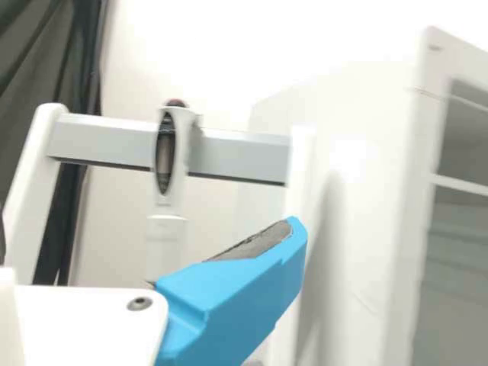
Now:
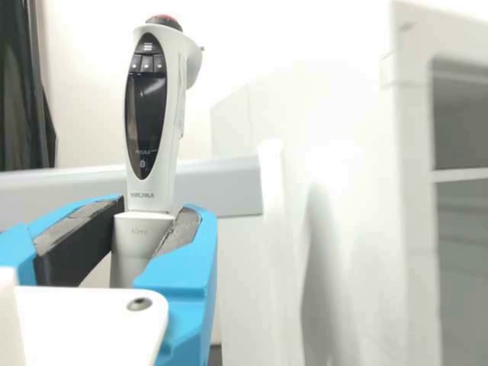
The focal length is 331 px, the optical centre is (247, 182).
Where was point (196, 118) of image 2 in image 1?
[230, 123]
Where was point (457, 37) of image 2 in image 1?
[476, 67]
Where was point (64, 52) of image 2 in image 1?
[125, 43]
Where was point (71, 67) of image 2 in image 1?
[128, 56]
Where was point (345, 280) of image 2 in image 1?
[344, 254]
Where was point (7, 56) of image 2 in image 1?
[75, 35]
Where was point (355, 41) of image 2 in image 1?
[390, 54]
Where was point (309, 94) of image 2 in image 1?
[343, 95]
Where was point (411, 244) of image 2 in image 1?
[406, 223]
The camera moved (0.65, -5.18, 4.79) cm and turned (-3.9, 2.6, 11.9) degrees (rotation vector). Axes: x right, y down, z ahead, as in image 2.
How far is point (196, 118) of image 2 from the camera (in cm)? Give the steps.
Same point in image 1: (230, 123)
Lens distortion: small
With the camera's turn undone = (230, 123) rotated by (3.9, -2.6, -11.9) degrees = (200, 106)
Disparity in y = 106 - 118 = -12 px
Pixels from centre = 106 - 182 = -76 px
Depth = (focal length * move down - pixels from centre * move ahead) / disparity = (331 * (-5.18) - (-76) * 4.79) / (-12) = (-1714.58 - (-364.04)) / (-12) = -1350.54 / (-12) = 112.5 cm
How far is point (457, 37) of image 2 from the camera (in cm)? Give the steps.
Same point in image 1: (476, 67)
Lens distortion: small
With the camera's turn undone = (476, 67) rotated by (3.9, -2.6, -11.9) degrees = (431, 1)
Disparity in y = 1 - 37 = -36 px
Pixels from centre = 1 - 182 = -181 px
Depth = (focal length * move down - pixels from centre * move ahead) / disparity = (331 * (-5.18) - (-181) * 4.79) / (-36) = (-1714.58 - (-866.99)) / (-36) = -847.59 / (-36) = 23.5 cm
